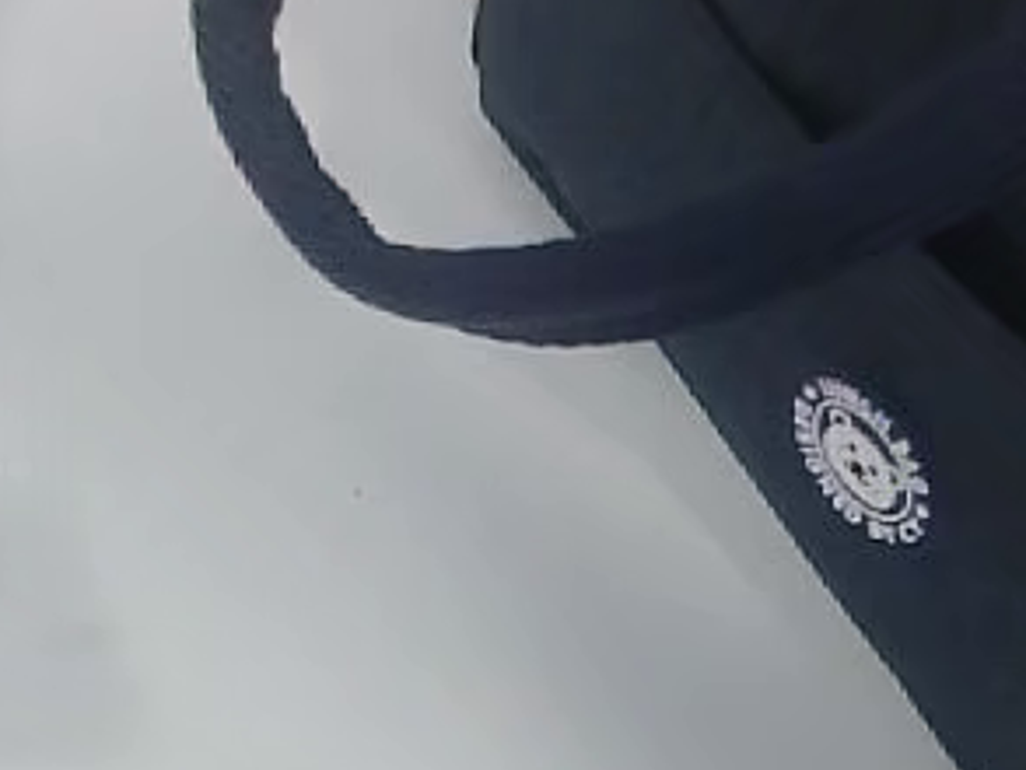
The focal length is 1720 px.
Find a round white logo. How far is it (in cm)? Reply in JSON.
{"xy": [856, 449], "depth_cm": 25.0}
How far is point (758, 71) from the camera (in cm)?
22.7
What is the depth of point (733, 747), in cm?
31.1
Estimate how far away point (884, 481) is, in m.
0.25
